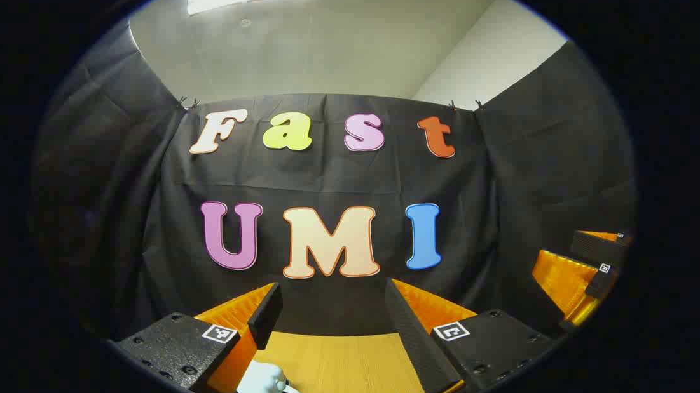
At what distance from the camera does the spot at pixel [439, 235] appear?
In camera coordinates, the spot at pixel [439, 235] has a depth of 70.9 centimetres.

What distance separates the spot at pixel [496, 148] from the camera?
The depth at the spot at pixel [496, 148] is 83.6 centimetres.

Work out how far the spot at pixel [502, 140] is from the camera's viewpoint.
Seen from the camera, the spot at pixel [502, 140] lies at a depth of 78.4 centimetres.

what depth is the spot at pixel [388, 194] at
In camera coordinates, the spot at pixel [388, 194] has a depth of 73.0 centimetres.

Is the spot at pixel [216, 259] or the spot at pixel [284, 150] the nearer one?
Of the spot at pixel [216, 259] and the spot at pixel [284, 150], the shallower in depth is the spot at pixel [216, 259].

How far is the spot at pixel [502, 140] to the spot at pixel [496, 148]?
The spot at pixel [502, 140] and the spot at pixel [496, 148] are 6.7 centimetres apart.

